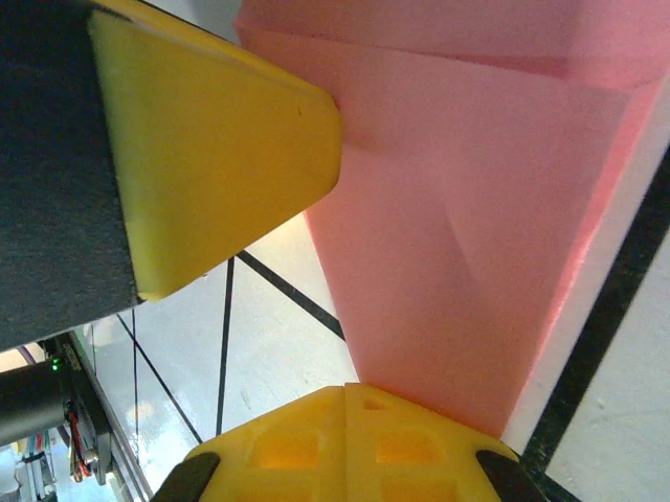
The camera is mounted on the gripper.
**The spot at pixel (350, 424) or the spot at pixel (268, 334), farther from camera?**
The spot at pixel (268, 334).

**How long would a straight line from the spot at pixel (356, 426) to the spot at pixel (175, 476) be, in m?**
0.029 m.

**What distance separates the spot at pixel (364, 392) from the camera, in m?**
0.084 m.

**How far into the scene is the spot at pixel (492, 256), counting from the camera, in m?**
0.068 m.

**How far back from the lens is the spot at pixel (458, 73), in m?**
0.068 m.

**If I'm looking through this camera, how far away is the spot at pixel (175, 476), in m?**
0.059 m.

